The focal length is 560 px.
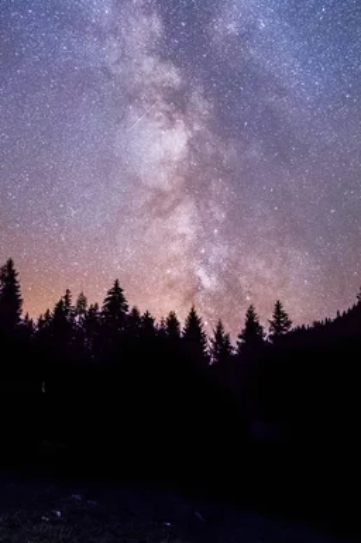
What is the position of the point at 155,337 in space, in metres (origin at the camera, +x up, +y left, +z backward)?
(-4.78, 1.78, -41.53)

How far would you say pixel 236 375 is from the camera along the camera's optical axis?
7307cm

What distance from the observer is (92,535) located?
17992 mm

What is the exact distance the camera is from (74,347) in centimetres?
7574

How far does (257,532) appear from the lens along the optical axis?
871 inches

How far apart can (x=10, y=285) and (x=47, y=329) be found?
781 cm

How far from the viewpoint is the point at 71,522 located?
62.3 ft

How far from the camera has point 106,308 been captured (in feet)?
241

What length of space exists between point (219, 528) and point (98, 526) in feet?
16.9

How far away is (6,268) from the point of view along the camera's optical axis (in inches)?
3024

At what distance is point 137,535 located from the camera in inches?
746

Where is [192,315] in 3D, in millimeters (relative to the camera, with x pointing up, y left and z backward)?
(-5375, -1502, -70451)

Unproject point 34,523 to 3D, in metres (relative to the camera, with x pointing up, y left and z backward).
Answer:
(-7.61, 4.42, -18.05)

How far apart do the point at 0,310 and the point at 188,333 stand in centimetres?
2285

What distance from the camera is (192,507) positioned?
24.4 meters

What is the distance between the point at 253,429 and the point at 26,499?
3643 cm

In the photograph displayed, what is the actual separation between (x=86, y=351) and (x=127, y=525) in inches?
2351
